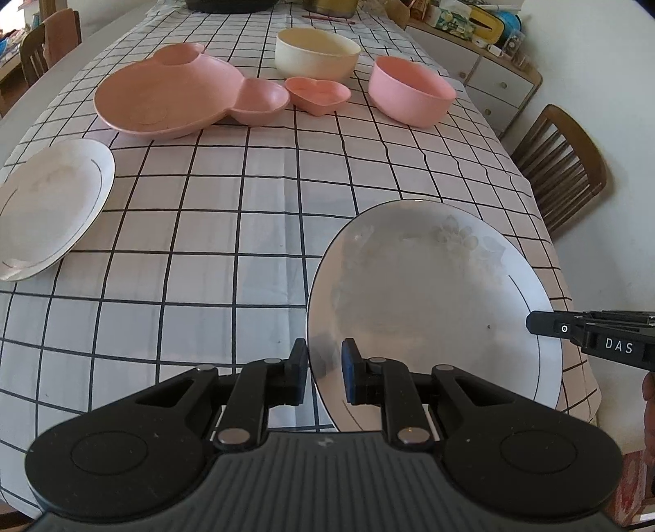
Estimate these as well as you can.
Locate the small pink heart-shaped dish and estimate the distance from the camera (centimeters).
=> column 318, row 93, 31.4 cm
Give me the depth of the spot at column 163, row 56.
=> ~28.6 cm
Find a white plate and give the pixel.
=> column 433, row 303
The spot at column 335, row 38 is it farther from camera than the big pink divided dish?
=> yes
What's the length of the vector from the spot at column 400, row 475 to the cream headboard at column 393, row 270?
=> I can't find the cream headboard in this picture.
